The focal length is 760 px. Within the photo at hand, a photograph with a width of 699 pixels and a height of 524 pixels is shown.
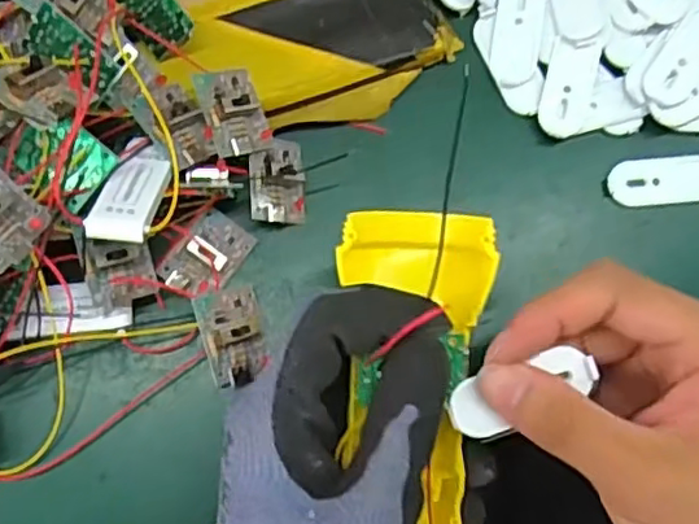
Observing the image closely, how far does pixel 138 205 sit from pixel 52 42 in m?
0.07

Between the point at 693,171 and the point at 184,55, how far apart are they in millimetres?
219

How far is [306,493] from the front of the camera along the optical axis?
0.764 feet

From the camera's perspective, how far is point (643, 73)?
32.6 cm

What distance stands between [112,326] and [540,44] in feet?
0.70

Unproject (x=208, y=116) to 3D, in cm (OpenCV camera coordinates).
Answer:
(-5.5, -5.7, 29.4)

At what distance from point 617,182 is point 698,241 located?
4.2cm

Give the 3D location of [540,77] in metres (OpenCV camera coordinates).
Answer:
(0.081, -0.079, 0.327)

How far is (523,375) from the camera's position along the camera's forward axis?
243 mm

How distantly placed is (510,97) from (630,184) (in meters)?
0.06

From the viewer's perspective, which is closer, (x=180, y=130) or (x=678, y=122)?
(x=180, y=130)

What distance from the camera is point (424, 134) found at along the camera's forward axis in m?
0.33

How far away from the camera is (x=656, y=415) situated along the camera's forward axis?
0.25 metres

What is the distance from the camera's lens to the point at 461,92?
0.33 meters

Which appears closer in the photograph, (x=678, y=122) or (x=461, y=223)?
(x=461, y=223)

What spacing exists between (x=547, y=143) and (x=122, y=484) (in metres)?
0.22

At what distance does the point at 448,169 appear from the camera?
32.8 centimetres

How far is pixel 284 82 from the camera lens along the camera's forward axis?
30.8 centimetres

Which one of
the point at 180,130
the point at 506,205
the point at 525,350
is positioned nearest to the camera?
the point at 525,350

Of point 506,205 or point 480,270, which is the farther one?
point 506,205

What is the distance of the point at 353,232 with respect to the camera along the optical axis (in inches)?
9.82

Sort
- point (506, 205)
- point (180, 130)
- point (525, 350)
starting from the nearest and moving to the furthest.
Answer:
point (525, 350)
point (180, 130)
point (506, 205)

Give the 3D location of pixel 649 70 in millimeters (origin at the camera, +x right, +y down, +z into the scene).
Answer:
(126, -81, 326)
